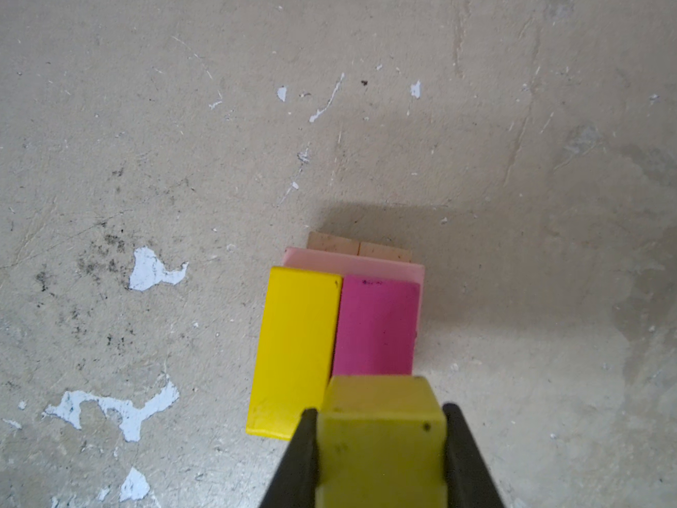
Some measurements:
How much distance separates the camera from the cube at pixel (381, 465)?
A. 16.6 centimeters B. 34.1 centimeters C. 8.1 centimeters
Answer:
C.
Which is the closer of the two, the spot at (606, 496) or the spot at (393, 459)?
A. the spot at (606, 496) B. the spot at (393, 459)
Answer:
B.
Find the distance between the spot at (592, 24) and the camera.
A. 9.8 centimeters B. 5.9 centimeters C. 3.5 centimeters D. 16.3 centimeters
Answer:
D.
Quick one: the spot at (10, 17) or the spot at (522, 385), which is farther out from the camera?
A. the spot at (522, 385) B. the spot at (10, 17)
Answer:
B.
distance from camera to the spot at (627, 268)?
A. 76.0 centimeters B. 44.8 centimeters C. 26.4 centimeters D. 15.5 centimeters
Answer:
D.
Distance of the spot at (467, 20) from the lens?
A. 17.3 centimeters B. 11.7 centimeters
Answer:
A.
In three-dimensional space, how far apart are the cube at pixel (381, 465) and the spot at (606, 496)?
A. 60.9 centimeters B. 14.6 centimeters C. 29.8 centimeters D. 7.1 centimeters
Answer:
B.
